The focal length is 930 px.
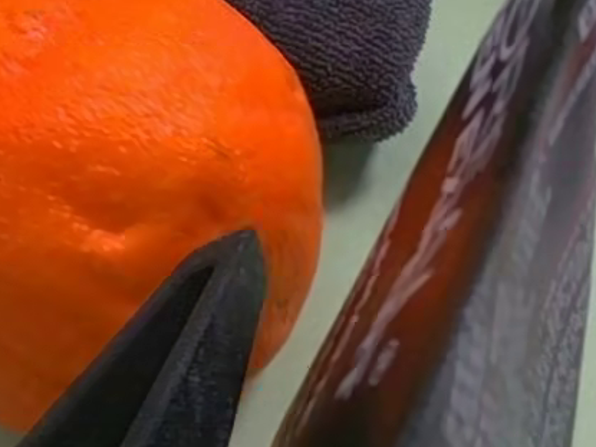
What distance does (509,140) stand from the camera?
0.256 feet

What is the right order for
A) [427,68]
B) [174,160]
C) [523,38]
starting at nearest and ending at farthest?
[523,38]
[174,160]
[427,68]

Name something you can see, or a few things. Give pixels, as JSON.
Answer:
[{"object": "tube", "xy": [467, 316]}]

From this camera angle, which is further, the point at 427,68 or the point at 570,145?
the point at 427,68

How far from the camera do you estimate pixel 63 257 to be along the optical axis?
0.13m

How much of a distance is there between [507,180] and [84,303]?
77 millimetres

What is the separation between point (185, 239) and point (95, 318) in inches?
0.64

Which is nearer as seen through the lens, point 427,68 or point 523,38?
point 523,38

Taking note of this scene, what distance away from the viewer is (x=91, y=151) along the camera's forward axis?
0.438 ft

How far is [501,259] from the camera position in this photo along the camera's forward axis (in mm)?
75

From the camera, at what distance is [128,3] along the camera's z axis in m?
0.15

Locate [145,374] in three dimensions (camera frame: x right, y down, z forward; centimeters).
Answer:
(-1.5, 1.5, 9.9)

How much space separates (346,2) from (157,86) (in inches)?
2.58

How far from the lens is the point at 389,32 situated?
0.19 m

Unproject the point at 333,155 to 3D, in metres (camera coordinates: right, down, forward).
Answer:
(0.009, -0.016, 0.224)

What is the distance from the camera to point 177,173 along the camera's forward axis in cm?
13.6

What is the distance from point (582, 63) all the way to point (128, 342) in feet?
0.18

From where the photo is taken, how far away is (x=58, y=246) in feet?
0.44
